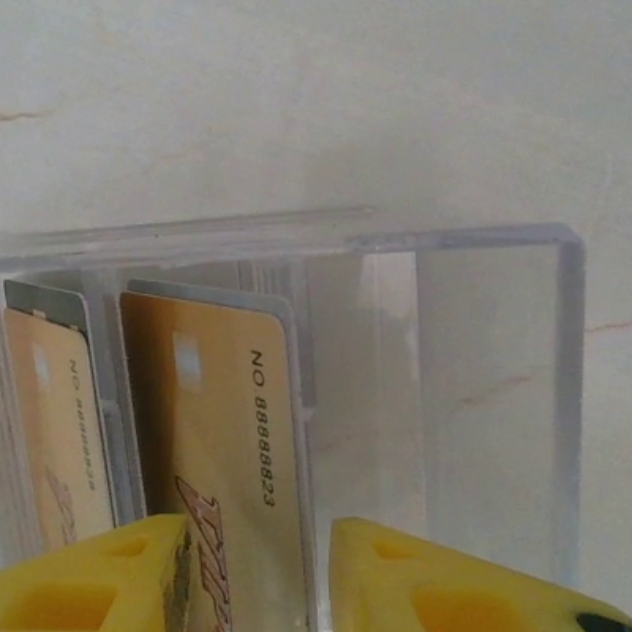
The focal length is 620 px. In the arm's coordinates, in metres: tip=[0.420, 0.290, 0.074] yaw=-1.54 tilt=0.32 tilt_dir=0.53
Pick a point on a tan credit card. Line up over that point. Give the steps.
Tan credit card: pixel (207, 362)
Going straight down, the gripper lands at: (263, 534)
Error right in the image ≈ -0.010 m
Error up in the image ≈ 0.026 m
Image right, in the arm's axes = (cos(yaw), sin(yaw)) = (cos(-1.54), sin(-1.54)) = (0.031, -1.000)
Image up, in the arm's axes = (-sin(yaw), cos(yaw)) = (1.000, 0.031)
Move = error right × image right + error up × image up = -0.010 × (0.031, -1.000) + 0.026 × (1.000, 0.031) = (0.026, 0.011) m
Target = tip + move = (0.420, 0.290) + (0.026, 0.011) = (0.446, 0.301) m
Distance to move = √(0.026² + 0.011²) = 0.028 m
Lined up already (within 0.02 m)? 0.028 ≥ 0.02, so no
